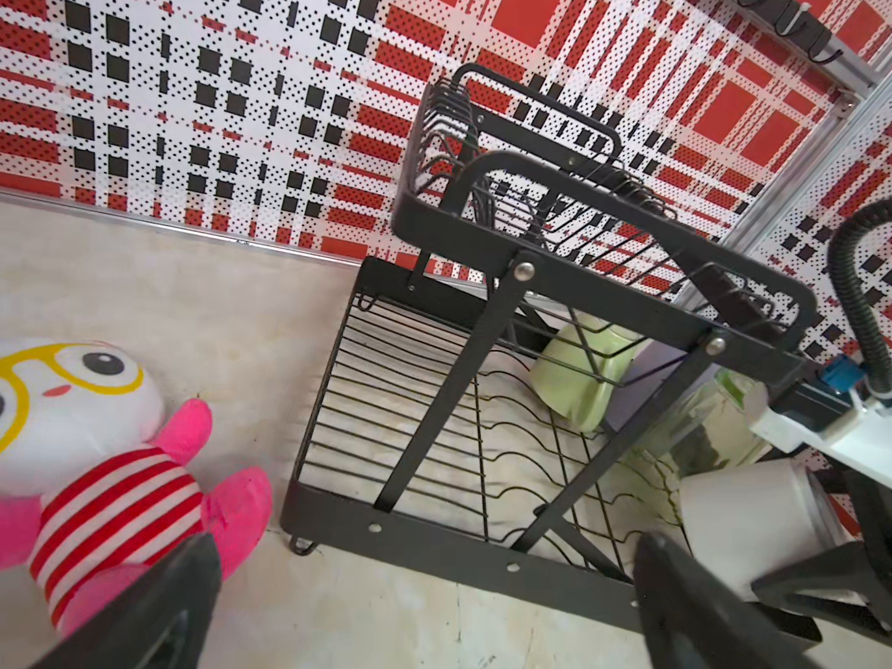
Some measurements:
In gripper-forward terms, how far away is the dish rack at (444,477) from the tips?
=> 8.4 inches
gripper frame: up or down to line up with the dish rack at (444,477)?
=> Down
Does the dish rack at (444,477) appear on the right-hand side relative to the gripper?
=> Yes
